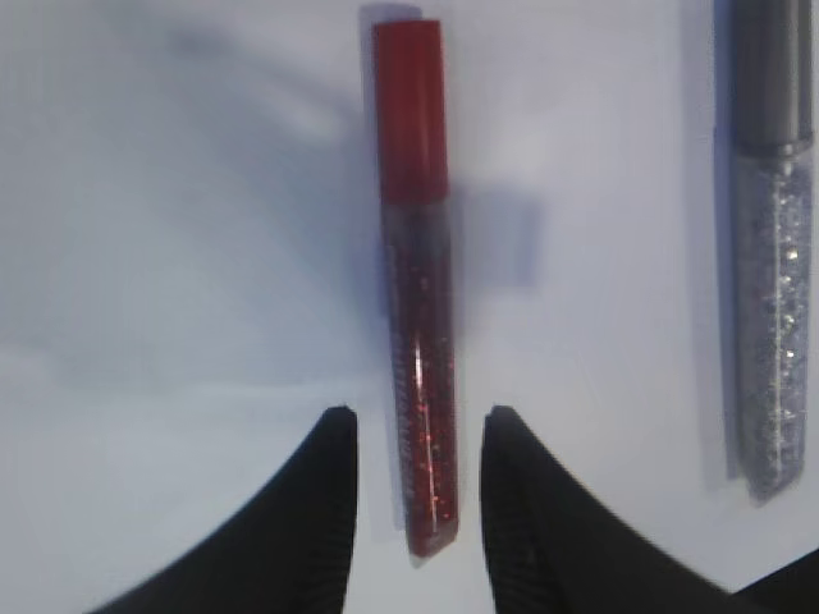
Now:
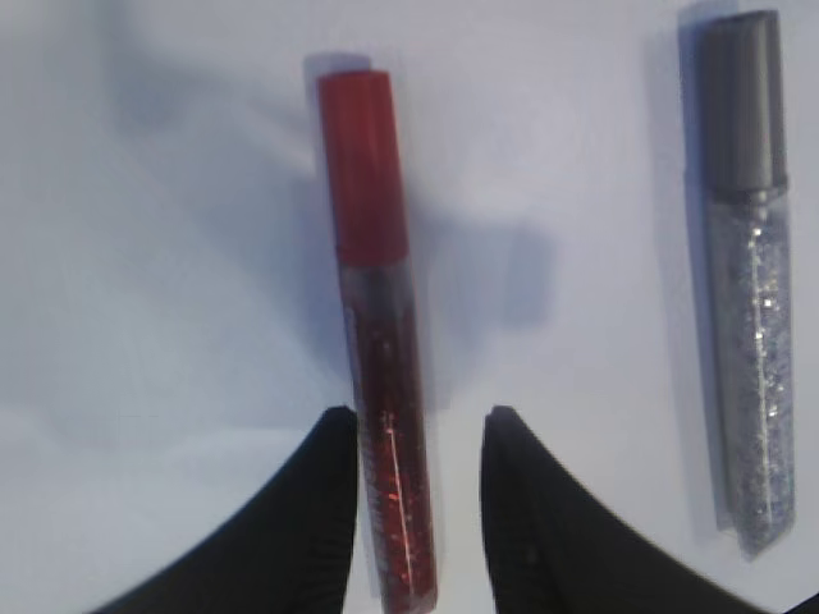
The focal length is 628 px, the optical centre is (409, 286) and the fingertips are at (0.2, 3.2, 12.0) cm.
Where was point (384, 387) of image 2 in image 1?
[419, 321]
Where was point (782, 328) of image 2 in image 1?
[801, 278]
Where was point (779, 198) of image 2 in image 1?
[805, 152]
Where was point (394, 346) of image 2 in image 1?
[431, 282]
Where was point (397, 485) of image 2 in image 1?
[426, 416]
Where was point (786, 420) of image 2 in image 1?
[800, 368]
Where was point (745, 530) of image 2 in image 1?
[755, 477]
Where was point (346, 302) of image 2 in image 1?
[386, 240]
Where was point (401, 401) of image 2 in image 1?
[434, 335]
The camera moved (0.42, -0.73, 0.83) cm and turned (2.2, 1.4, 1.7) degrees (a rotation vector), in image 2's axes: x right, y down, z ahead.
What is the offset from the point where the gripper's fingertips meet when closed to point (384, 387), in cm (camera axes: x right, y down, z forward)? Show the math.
Match in image 1: (419, 321)
Lens distortion: small
Corrected for the turn = (419, 321) rotated by (-2.2, -1.4, -1.7) degrees = (405, 345)
Shift in y = 345 - 387 = -42 px
Pixels from centre = 345 - 286 = 59 px
Depth = (focal length * move down - pixels from centre * move ahead) / shift = (628 * (-0.73) - 59 * 0.83) / (-42) = (-458.44 - 48.97) / (-42) = -507.41 / (-42) = 12.1 cm
Right of the camera = (x - centre x) * depth / focal length = (384 - 409) * 12.1 / 628 = -0.5 cm
Down from the camera = (y - centre y) * depth / focal length = (387 - 286) * 12.1 / 628 = 1.9 cm
From the fingertips = (right, down, depth) - fingertips = (-0.5, 1.9, 12.1) - (0.2, 3.2, 12.0) = (-0.7, -1.3, 0.1) cm
Is that point where the fingertips would close? maybe
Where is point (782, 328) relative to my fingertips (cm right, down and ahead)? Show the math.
Match in image 1: (801, 278)
Lens distortion: small
Corrected for the turn = (801, 278) rotated by (-2.2, -1.4, -1.7) degrees = (780, 291)
Shift in y = 291 - 328 = -37 px
Pixels from centre = 291 - 286 = 5 px
Depth = (focal length * move down - pixels from centre * move ahead) / shift = (628 * (-0.73) - 5 * 0.83) / (-37) = (-458.44 - 4.15) / (-37) = -462.59 / (-37) = 12.5 cm
Right of the camera = (x - centre x) * depth / focal length = (782 - 409) * 12.5 / 628 = 7.4 cm
Down from the camera = (y - centre y) * depth / focal length = (328 - 286) * 12.5 / 628 = 0.8 cm
From the fingertips = (right, down, depth) - fingertips = (7.4, 0.8, 12.5) - (0.2, 3.2, 12.0) = (7.2, -2.4, 0.5) cm
Is that point where the fingertips would close? no
